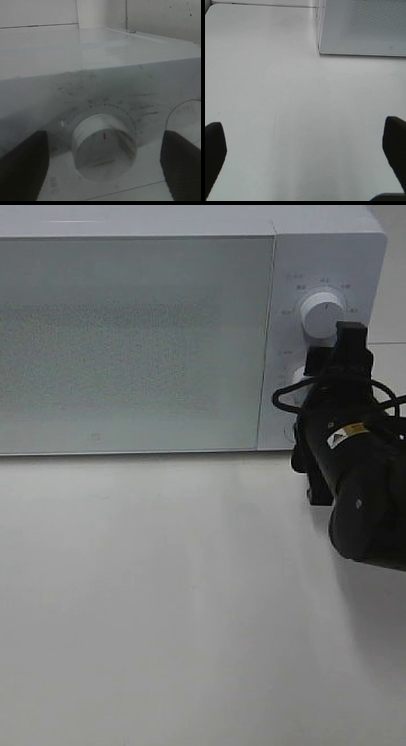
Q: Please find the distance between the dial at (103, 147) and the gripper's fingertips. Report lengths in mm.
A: 5 millimetres.
